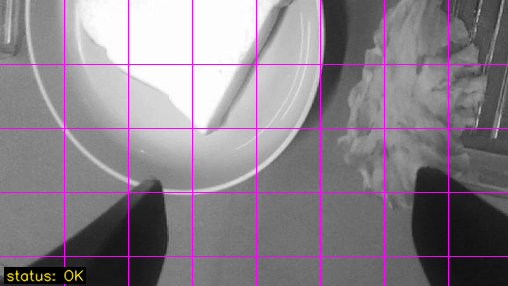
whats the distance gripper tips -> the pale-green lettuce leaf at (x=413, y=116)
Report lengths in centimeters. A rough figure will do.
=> 12
